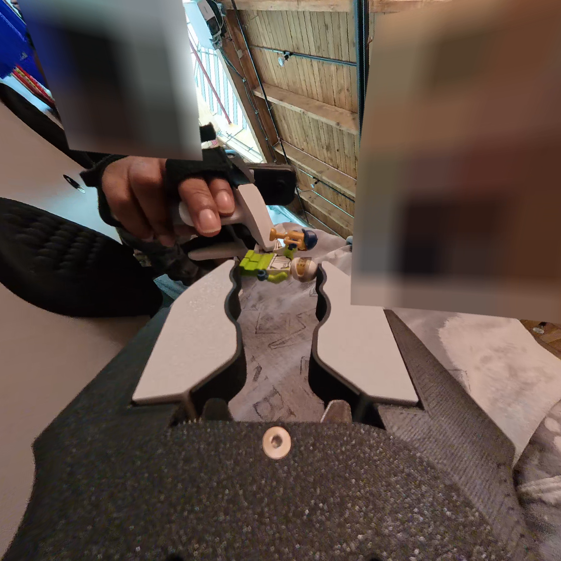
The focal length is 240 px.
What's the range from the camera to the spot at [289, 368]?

23.9 cm

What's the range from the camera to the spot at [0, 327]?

14.3 cm

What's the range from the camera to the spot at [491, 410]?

20.2 cm

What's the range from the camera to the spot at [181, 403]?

6.0 cm

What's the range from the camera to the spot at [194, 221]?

14.9 cm

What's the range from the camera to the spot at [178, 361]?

7.0 cm

